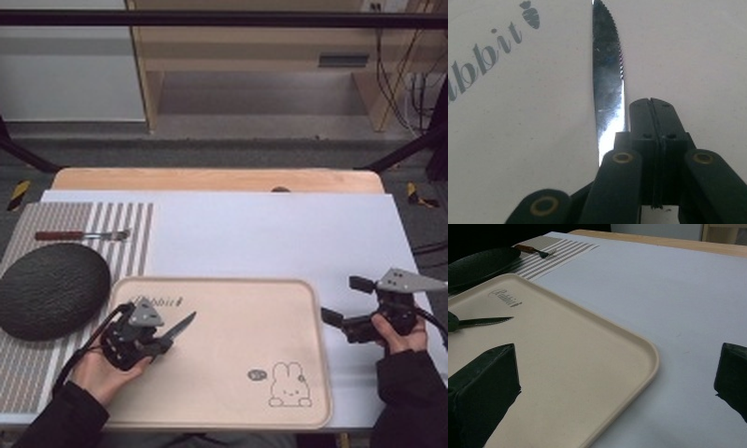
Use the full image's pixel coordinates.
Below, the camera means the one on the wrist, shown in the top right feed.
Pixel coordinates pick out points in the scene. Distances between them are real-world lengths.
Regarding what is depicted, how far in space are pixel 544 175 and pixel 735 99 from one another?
0.100 meters

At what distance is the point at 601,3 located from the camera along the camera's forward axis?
0.455 feet

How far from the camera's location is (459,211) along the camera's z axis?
111 millimetres

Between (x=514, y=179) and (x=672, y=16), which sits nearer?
(x=514, y=179)

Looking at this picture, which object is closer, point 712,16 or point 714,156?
point 714,156

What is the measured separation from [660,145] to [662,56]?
0.217ft

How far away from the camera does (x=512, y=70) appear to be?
12.9cm

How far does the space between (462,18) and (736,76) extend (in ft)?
0.499

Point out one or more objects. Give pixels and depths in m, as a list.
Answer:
- serrated blade (607,72): 0.125 m

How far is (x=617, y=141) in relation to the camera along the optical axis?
84 mm

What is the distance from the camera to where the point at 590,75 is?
0.126m

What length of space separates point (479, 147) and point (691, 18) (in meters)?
0.129

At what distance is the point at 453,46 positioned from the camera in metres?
0.135

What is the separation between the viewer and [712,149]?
11.1cm

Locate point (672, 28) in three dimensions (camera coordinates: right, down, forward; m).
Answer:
(0.042, -0.047, 0.131)

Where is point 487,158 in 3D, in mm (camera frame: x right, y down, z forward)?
(-49, 21, 117)

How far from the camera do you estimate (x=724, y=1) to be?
5.30 inches

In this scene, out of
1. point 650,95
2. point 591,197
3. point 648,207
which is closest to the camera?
point 591,197
